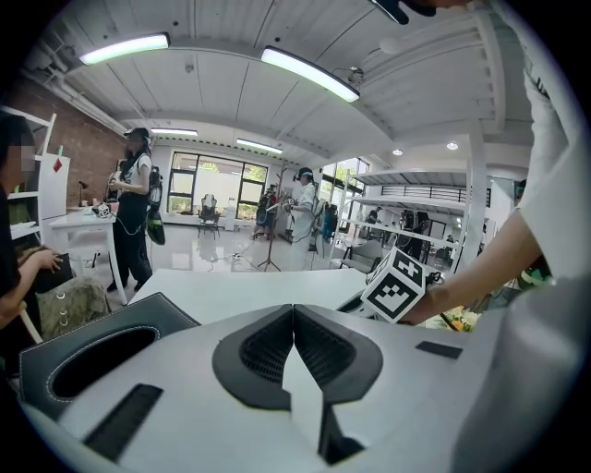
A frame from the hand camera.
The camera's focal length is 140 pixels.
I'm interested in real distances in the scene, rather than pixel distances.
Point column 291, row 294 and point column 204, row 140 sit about five hundred thirty-two centimetres from each other.
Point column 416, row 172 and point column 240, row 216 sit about four hundred ninety-eight centimetres from each other.
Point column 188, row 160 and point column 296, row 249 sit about four hundred eighty-seven centimetres from each other.
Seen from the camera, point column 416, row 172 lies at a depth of one hundred forty-five centimetres.
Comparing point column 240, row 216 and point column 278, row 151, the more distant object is point column 240, row 216.
